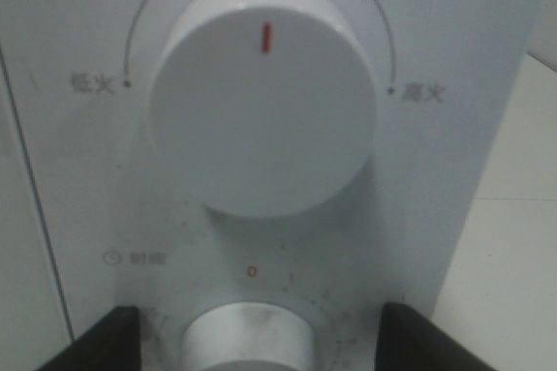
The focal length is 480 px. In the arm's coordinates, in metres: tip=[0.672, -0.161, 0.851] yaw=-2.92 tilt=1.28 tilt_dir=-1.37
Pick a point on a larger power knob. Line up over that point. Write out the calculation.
Larger power knob: at (263, 108)
Going straight down, the gripper lands at: (259, 339)
Error right in the picture ~ -0.004 m
Error up in the picture ~ -0.004 m
Picture right, in the arm's axes = (cos(yaw), sin(yaw)) = (cos(-2.92), sin(-2.92)) = (-0.976, -0.220)
Picture up, in the arm's axes = (-sin(yaw), cos(yaw)) = (0.220, -0.976)
Move = error right * picture right + error up * picture up = -0.004 * (-0.976, -0.220) + (-0.004) * (0.220, -0.976) = (0.003, 0.005) m
Target = tip + move = (0.672, -0.161) + (0.003, 0.005) = (0.675, -0.156) m
Length of the move = sqrt(0.003**2 + 0.005**2) = 0.006 m
Lined up already (within 0.02 m)? 0.006 < 0.02, so yes
